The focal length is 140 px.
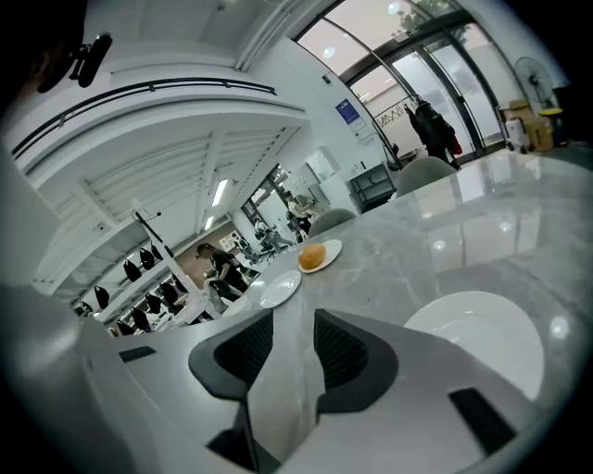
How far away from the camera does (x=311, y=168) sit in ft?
9.24

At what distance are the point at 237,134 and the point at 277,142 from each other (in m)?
1.33

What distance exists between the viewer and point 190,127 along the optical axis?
109.4cm

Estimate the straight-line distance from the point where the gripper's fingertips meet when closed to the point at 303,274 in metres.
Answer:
0.32

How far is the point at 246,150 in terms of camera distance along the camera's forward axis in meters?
2.75

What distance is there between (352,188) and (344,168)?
1.592ft

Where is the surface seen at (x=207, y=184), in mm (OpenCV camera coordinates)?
(-1833, -1207, 2601)

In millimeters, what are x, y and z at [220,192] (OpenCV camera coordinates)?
(-1742, -1174, 3032)

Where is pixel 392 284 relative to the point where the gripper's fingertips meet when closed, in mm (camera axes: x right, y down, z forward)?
(171, 19, 89)

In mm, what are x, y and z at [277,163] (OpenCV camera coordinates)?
(-441, -2241, 3713)

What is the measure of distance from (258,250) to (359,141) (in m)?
4.64

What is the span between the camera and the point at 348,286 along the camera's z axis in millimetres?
261

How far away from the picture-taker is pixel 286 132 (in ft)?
9.35

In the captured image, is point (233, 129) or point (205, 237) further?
point (205, 237)

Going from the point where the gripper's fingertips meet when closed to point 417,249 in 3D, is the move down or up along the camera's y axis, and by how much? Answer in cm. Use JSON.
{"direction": "up", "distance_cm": 3.7}

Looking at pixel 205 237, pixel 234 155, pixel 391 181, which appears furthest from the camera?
pixel 205 237

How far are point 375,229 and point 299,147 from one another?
11.186 feet

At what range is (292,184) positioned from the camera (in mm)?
3206

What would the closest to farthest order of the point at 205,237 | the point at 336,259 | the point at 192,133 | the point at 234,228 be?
the point at 336,259 → the point at 192,133 → the point at 205,237 → the point at 234,228

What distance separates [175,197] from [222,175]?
1233mm

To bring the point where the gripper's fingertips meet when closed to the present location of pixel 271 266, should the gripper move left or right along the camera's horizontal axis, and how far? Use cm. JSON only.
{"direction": "left", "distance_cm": 10.6}

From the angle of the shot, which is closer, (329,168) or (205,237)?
(329,168)

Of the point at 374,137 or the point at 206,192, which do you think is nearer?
the point at 374,137

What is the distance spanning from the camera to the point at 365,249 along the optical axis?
0.33 m

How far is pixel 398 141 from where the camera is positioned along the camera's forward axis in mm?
1904

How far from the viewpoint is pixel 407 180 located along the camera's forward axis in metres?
0.61

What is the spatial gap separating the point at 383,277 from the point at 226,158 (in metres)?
3.35
